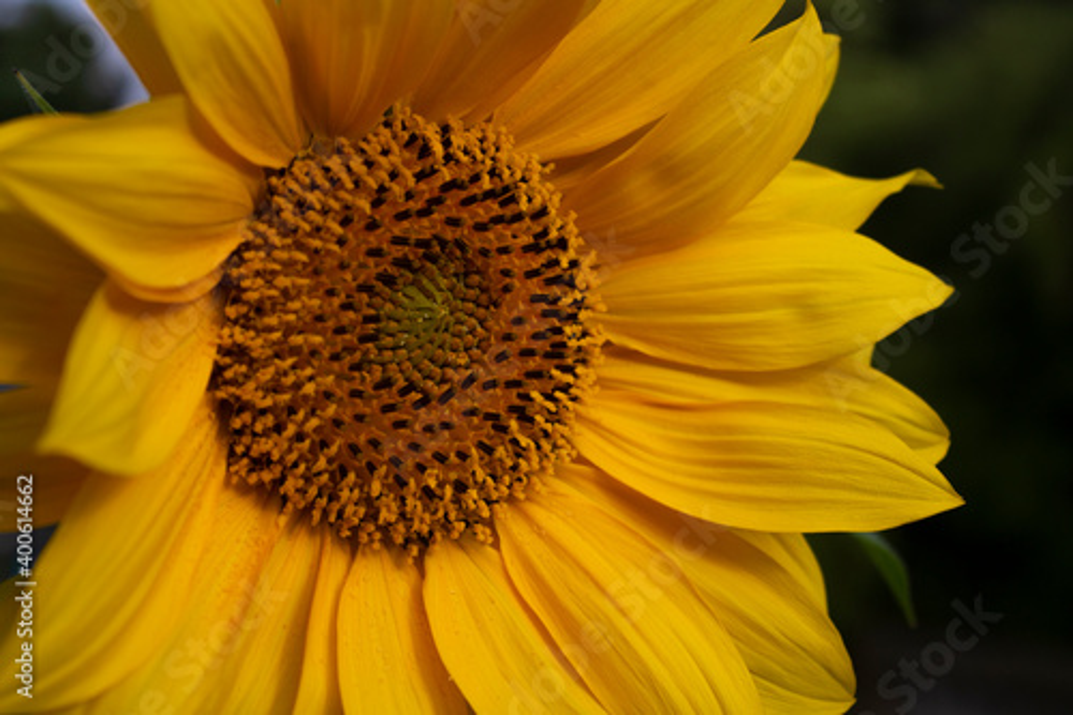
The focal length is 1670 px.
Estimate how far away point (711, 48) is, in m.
0.282
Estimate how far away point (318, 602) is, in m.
0.273
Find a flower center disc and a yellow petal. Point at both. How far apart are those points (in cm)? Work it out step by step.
Flower center disc: at (406, 333), depth ≈ 28.6 cm
Yellow petal: at (765, 464), depth ≈ 30.1 cm
Gap in the image plane ≈ 6.8 cm
Depth gap = 30.1 - 28.6 = 1.5 cm
Straight-line distance = sqrt(gap in the image plane^2 + depth gap^2) = sqrt(6.8^2 + 1.5^2) = 7.0 cm
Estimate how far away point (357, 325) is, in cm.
27.8
